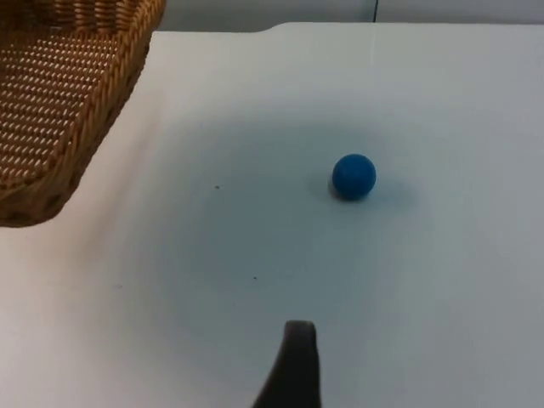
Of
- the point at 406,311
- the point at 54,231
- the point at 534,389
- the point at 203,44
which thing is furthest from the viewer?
the point at 203,44

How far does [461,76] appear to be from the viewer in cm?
65.6

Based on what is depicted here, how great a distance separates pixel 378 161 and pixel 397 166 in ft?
0.066

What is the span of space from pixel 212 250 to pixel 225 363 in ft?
0.375

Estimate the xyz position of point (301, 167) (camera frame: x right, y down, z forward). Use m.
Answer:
(0.033, -0.056, 0.557)

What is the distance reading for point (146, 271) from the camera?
47.2cm

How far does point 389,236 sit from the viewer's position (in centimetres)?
49.2

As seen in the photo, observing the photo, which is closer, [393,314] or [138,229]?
[393,314]

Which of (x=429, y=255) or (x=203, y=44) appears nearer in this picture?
(x=429, y=255)

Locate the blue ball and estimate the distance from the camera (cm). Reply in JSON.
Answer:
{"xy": [354, 175], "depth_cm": 49.5}

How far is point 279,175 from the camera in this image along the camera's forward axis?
549 mm

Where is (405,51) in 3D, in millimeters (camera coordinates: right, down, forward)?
(180, -223, 695)

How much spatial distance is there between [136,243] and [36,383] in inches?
5.78

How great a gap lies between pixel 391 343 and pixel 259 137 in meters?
0.280

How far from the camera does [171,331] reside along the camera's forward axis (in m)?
0.432

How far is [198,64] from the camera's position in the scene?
687 millimetres

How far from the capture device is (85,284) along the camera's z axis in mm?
464

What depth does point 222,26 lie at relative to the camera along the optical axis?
2.618 feet
